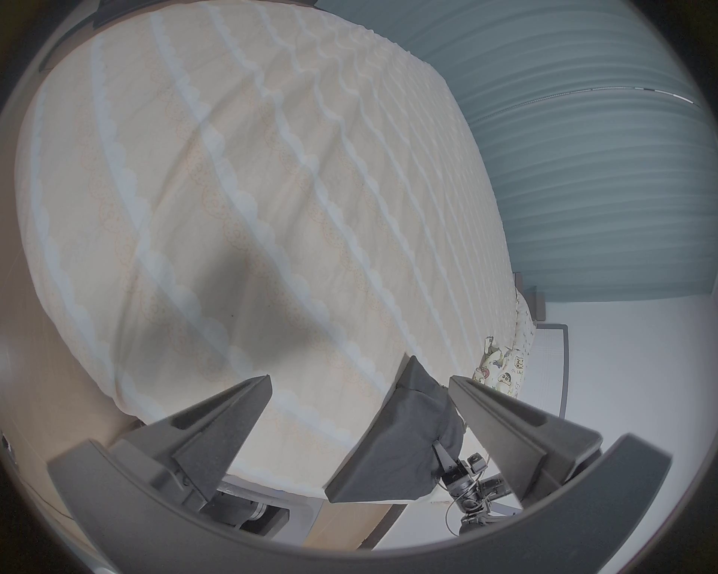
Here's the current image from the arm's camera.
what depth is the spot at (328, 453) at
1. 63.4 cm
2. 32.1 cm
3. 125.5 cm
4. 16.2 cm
4
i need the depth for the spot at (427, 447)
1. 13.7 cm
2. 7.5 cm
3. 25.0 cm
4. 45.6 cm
3
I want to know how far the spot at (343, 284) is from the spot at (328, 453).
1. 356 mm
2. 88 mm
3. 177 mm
3
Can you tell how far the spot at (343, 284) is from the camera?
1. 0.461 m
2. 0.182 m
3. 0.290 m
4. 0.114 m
2
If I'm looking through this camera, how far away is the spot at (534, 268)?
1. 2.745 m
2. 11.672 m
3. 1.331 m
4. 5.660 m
3
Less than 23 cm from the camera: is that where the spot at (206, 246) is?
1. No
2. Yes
2
